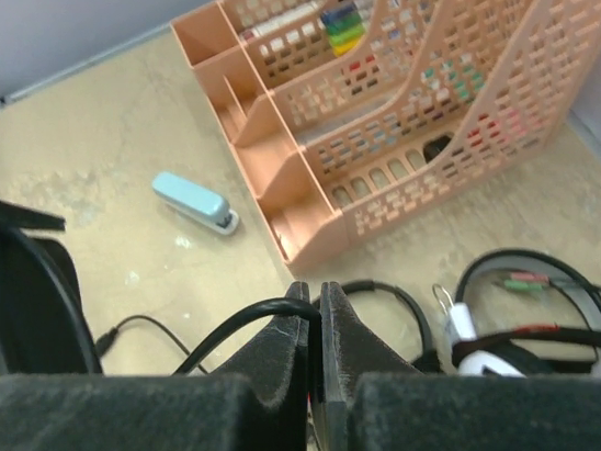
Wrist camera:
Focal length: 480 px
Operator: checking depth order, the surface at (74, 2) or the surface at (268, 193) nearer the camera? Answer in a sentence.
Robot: Of the surface at (268, 193) and the surface at (74, 2), the one nearer the lens is the surface at (268, 193).
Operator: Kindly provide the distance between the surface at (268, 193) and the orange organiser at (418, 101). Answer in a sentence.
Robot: The distance from the surface at (268, 193) to the orange organiser at (418, 101) is 18.2 centimetres.
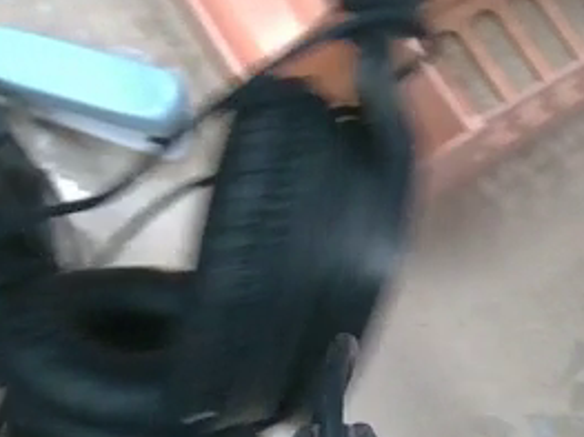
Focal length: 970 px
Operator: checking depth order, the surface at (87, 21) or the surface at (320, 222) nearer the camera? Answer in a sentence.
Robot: Of the surface at (320, 222) and the surface at (87, 21), the one nearer the lens is the surface at (320, 222).
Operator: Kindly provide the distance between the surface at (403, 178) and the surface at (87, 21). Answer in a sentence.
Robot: The distance from the surface at (403, 178) to the surface at (87, 21) is 37.6 centimetres.
